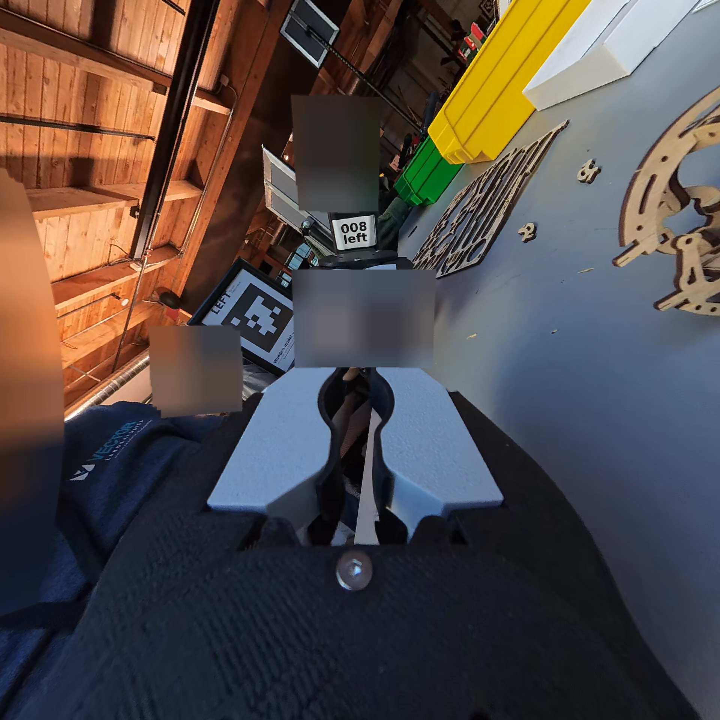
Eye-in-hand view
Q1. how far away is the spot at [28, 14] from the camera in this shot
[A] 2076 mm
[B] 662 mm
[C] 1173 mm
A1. [A]

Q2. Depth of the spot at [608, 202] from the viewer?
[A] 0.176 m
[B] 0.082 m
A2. [A]

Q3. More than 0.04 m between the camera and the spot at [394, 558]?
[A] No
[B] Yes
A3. [B]

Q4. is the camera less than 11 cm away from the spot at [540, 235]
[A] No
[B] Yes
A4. [A]

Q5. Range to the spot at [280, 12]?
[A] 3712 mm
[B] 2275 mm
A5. [A]

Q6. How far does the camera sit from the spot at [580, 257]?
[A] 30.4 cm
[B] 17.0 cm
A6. [B]

